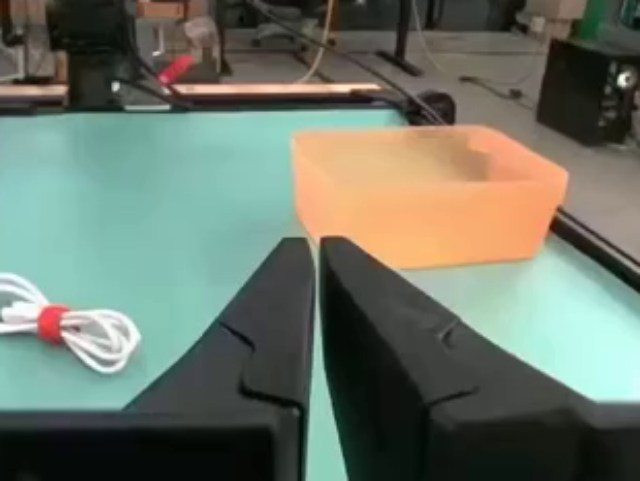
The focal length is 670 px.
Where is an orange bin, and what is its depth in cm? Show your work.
Position in the image: (440, 195)
Opposite edges: (297, 202), (565, 192)
Size in pixels = √((565 - 297)² + (202 - 192)²) = 268 px
Physical size ≈ 19.5 cm
Distance from the camera = focal length × physical size / size in pixels = 670 × 19.5 / 268 = 48.8 cm
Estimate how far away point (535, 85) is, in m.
4.320
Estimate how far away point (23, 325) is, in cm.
37.3
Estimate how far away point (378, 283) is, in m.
0.085
